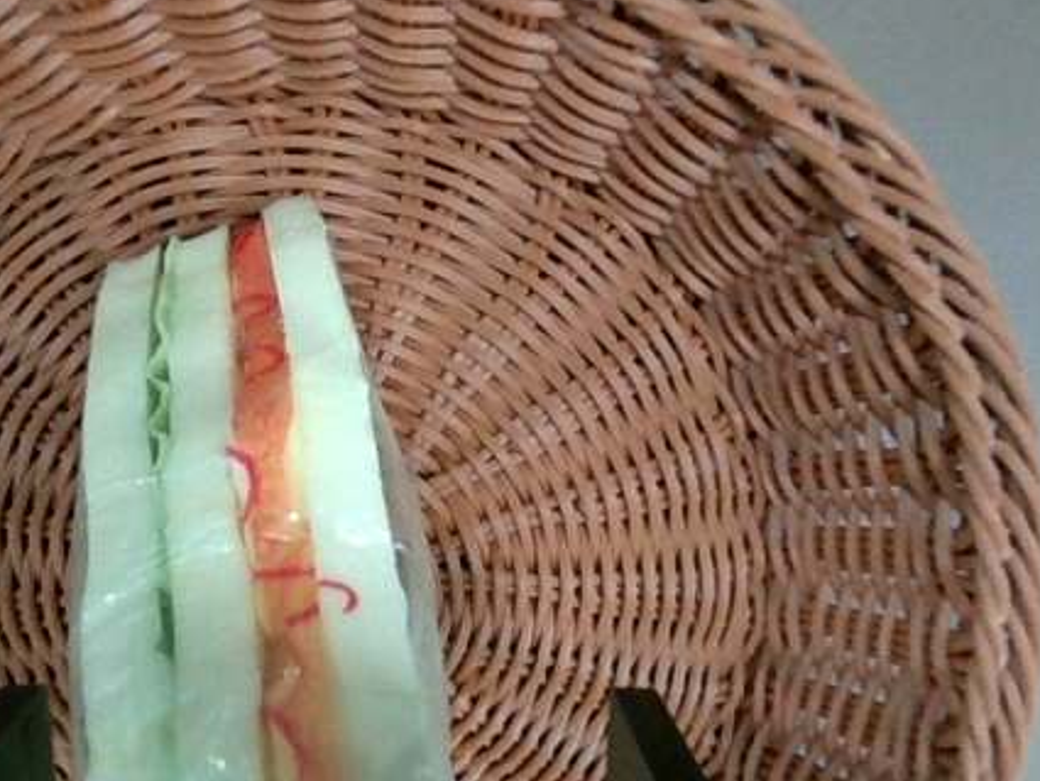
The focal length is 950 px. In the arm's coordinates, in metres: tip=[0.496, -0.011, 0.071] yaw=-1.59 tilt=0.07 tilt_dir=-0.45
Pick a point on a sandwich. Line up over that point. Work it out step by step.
Sandwich: pixel (260, 542)
Where the gripper would land: (337, 708)
Error right in the image: about -0.011 m
Error up in the image: about 0.034 m
Image right, in the arm's axes = (cos(yaw), sin(yaw)) = (cos(-1.59), sin(-1.59)) = (-0.019, -1.000)
Image up, in the arm's axes = (-sin(yaw), cos(yaw)) = (1.000, -0.019)
Move = error right * image right + error up * image up = -0.011 * (-0.019, -1.000) + 0.034 * (1.000, -0.019) = (0.034, 0.010) m
New position = tip + move = (0.496, -0.011) + (0.034, 0.010) = (0.530, -0.001) m
Length of the move = sqrt(0.034^2 + 0.010^2) = 0.035 m
Lined up before the move (within 0.02 m)? 0.035 >= 0.02, so no
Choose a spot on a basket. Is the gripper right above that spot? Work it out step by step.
Basket: pixel (720, 295)
Where the gripper would land: (337, 708)
Error right in the image: about 0.084 m
Error up in the image: about 0.071 m
Image right, in the arm's axes = (cos(yaw), sin(yaw)) = (cos(-1.59), sin(-1.59)) = (-0.019, -1.000)
Image up, in the arm's axes = (-sin(yaw), cos(yaw)) = (1.000, -0.019)
Move = error right * image right + error up * image up = 0.084 * (-0.019, -1.000) + 0.071 * (1.000, -0.019) = (0.069, -0.085) m
New position = tip + move = (0.496, -0.011) + (0.069, -0.085) = (0.565, -0.096) m
Length of the move = sqrt(0.069^2 + (-0.085)^2) = 0.109 m
Lined up (within 0.02 m)? 0.109 >= 0.02, so no
